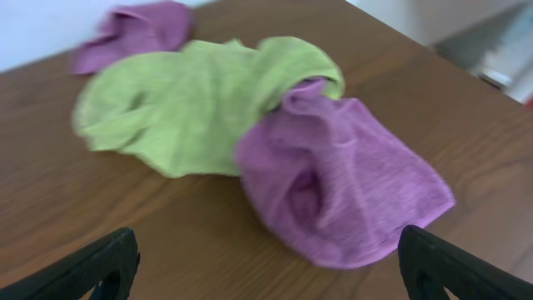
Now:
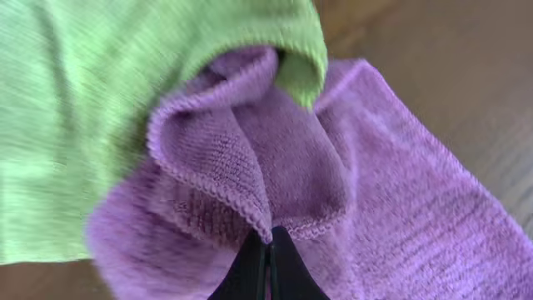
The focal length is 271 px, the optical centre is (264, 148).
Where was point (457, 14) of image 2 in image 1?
[405, 87]
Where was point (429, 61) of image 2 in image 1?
[392, 105]
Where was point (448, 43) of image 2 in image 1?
[401, 99]
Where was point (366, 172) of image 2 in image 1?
[362, 146]
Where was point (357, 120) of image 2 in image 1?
[357, 124]
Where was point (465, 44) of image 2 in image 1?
[410, 100]
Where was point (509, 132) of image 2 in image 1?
[433, 137]
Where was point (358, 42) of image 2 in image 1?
[357, 95]
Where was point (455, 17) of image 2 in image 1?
[404, 88]
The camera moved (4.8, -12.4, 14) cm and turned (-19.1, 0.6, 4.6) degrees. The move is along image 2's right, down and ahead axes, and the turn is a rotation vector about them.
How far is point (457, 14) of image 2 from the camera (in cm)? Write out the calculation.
Match in image 1: (405, 87)
Lens distortion: small
With the camera's turn undone = (405, 87) rotated by (19.1, -0.6, -4.6) degrees = (413, -33)
Parallax in y = -33 - 14 = -47 px
Pixels from centre = -33 - 148 = -181 px
Depth = (focal length * move down - pixels from centre * move ahead) / parallax = (271 * (-12.4) - (-181) * 14) / (-47) = (-3360.4 - (-2534)) / (-47) = -826.4 / (-47) = 17.6 cm
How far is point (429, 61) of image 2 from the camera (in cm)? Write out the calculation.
Match in image 1: (392, 105)
Lens distortion: small
With the camera's turn undone = (392, 105) rotated by (19.1, -0.6, -4.6) degrees = (396, -8)
Parallax in y = -8 - 61 = -69 px
Pixels from centre = -8 - 148 = -156 px
Depth = (focal length * move down - pixels from centre * move ahead) / parallax = (271 * (-12.4) - (-156) * 14) / (-69) = (-3360.4 - (-2184)) / (-69) = -1176.4 / (-69) = 17.0 cm
